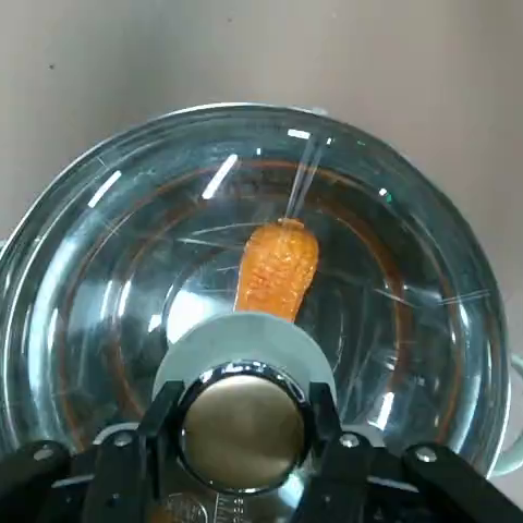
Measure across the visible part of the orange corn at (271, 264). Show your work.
Physical size ≈ 4.3 cm
Edge pixels: (241, 258), (314, 274)
Size in the image = √((314 − 241)² + (274 − 258)²) = 75 px
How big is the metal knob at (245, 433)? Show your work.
Physical size ≈ 3.5 cm
Edge pixels: (183, 433), (303, 433)
Size in the image = 303 − 183 = 120 px
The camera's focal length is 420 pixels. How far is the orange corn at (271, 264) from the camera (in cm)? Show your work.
Distance from the camera = focal length × physical size ÷ size in the image = 420 × 4.3 ÷ 75 = 24.1 cm
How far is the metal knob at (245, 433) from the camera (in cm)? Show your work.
Distance from the camera = focal length × physical size ÷ size in the image = 420 × 3.5 ÷ 120 = 12.2 cm
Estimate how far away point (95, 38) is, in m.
0.32
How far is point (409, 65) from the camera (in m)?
0.33
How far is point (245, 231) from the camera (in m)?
0.23
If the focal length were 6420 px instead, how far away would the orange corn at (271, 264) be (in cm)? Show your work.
Distance from the camera = focal length × physical size ÷ size in the image = 6420 × 4.3 ÷ 75 = 368.1 cm
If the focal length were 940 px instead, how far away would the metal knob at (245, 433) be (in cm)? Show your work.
Distance from the camera = focal length × physical size ÷ size in the image = 940 × 3.5 ÷ 120 = 27.4 cm
